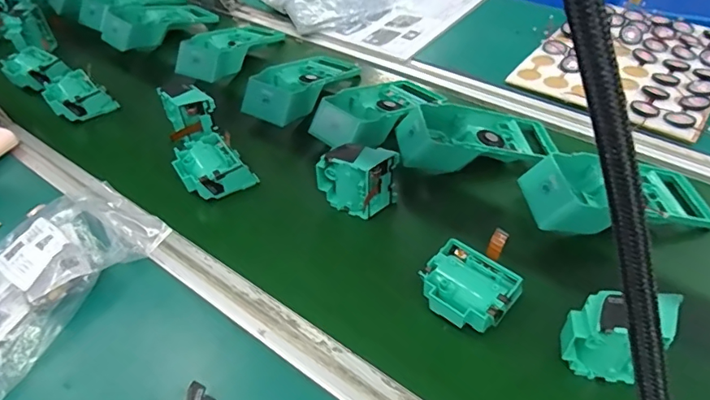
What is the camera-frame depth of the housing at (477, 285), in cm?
44.5
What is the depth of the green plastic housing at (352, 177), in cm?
53.4
